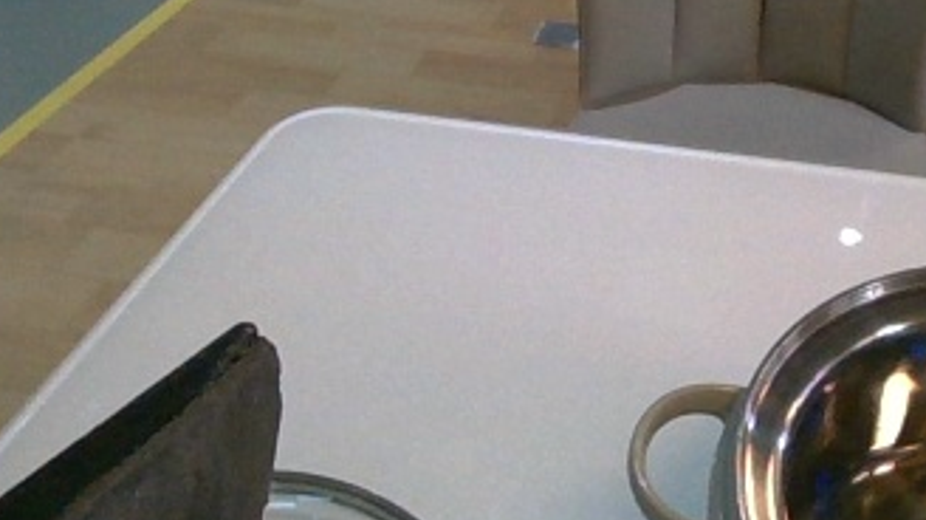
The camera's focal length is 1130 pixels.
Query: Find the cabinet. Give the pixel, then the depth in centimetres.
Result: I can't spot any cabinet.
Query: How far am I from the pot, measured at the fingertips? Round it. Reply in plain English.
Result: Roughly 31 cm.
